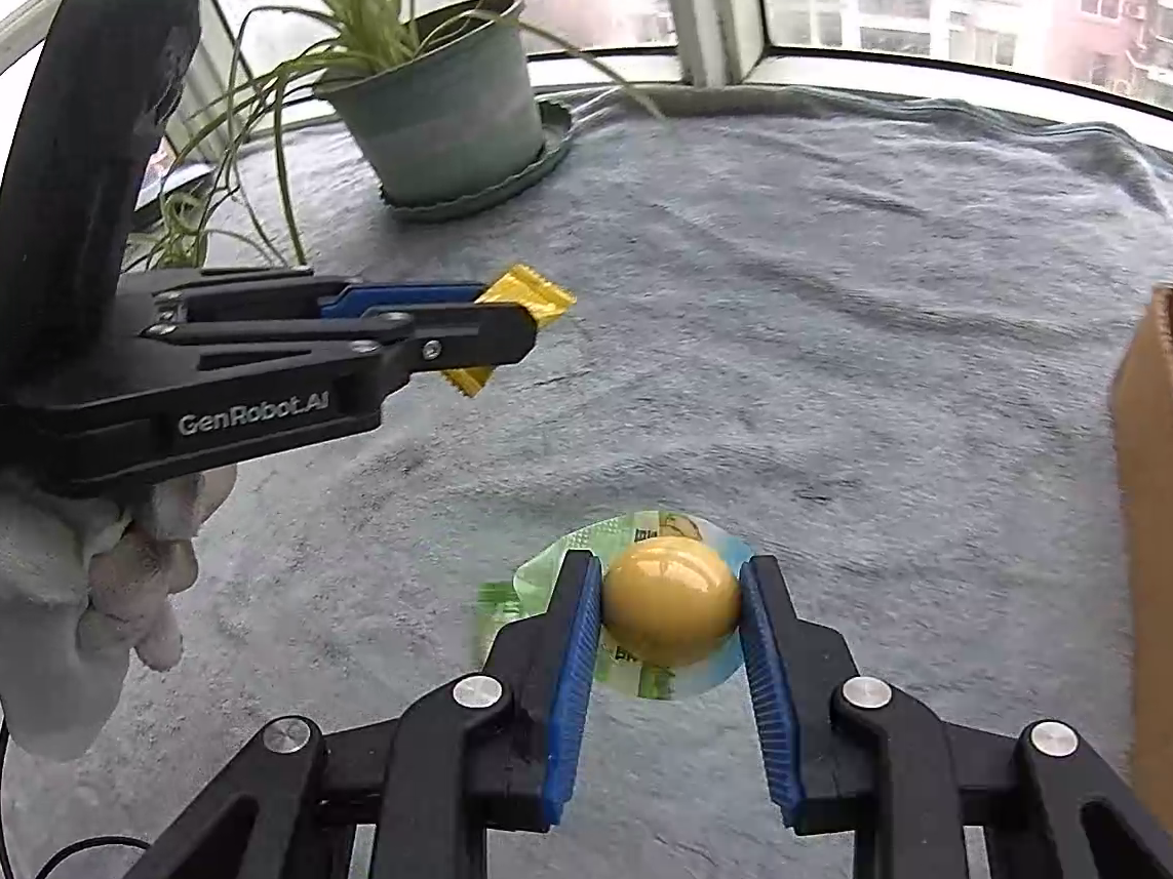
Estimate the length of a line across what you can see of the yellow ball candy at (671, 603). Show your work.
True span ≈ 2.5 cm
Edge pixels: (671, 536), (671, 667)
Apparent span = 667 - 536 = 131 px
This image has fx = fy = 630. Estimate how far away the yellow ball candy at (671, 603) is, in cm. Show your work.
Distance from the camera = focal length × true span / apparent span = 630 × 2.5 / 131 = 12.0 cm
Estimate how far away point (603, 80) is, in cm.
46.6
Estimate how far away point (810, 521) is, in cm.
21.8
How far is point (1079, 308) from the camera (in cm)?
25.2
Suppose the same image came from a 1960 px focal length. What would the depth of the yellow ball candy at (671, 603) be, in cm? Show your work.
Distance from the camera = focal length × true span / apparent span = 1960 × 2.5 / 131 = 37.4 cm
